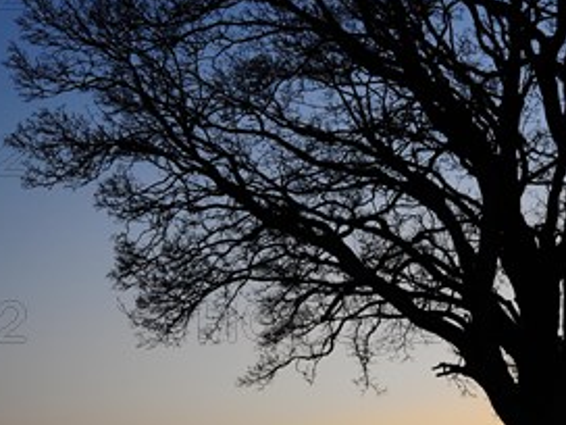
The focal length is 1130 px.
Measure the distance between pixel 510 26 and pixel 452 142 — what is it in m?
1.99

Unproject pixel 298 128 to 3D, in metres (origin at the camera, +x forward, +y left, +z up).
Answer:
(17.10, -0.24, 1.27)

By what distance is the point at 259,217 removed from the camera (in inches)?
676

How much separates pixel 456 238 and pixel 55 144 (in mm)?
6338

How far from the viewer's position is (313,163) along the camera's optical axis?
1706 centimetres

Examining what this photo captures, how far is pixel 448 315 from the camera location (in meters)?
16.8

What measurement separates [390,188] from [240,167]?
2313mm

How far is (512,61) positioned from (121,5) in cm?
600

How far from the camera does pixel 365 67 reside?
16656 mm

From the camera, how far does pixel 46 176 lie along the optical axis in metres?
17.8

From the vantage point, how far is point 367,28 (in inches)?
653

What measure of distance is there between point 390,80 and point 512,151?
213 centimetres

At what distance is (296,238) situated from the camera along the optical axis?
17106 mm

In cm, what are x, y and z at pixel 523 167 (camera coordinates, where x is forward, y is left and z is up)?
(1696, -363, 68)

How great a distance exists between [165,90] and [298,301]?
3812 millimetres

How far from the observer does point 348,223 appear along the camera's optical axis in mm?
16770

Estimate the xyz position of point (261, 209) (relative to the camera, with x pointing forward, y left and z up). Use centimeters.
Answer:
(1716, 33, 5)

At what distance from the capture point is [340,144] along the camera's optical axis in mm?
16948
